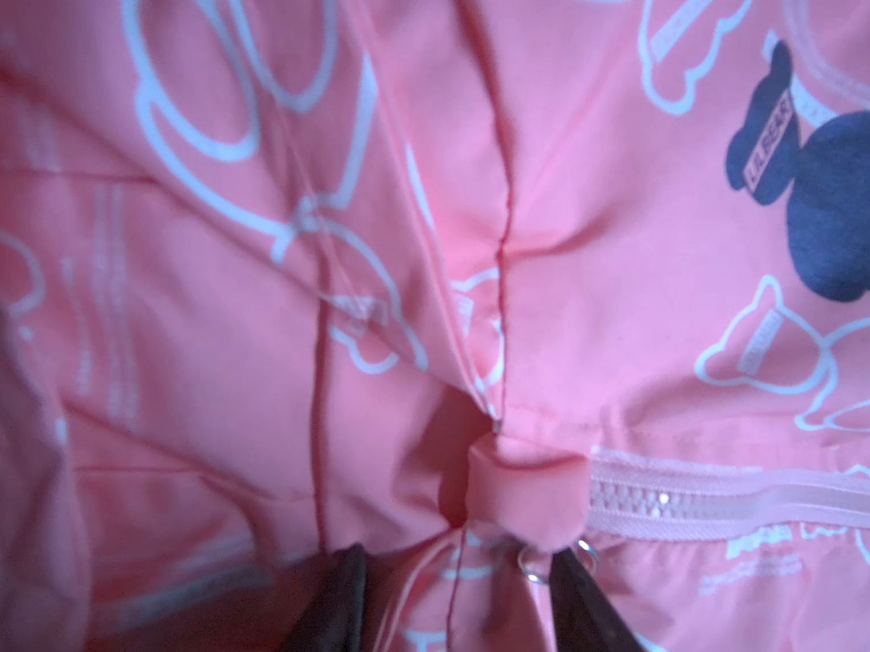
<question>Suppose a check flags an error unless the dark blue bear logo sits left of the gripper from the camera's view. Would the check pass?</question>
<answer>no</answer>
<question>If this photo were flipped left to right, which half would the dark blue bear logo appear in, right or left?</question>
<answer>left</answer>
